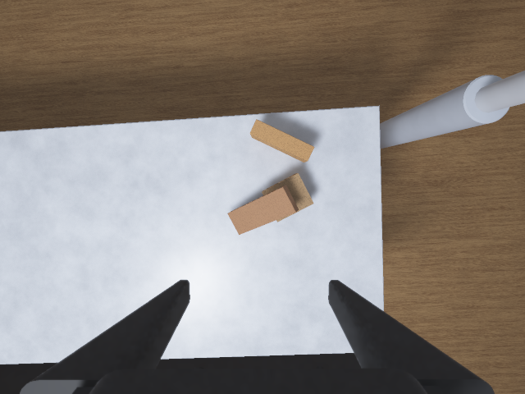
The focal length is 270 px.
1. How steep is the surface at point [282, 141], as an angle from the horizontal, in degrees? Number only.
0
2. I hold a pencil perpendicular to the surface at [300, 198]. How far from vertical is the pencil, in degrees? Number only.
0
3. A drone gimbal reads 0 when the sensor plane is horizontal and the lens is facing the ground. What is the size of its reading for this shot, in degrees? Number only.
5
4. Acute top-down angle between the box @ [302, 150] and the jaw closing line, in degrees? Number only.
25
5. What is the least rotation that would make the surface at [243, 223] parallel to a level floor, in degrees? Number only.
30
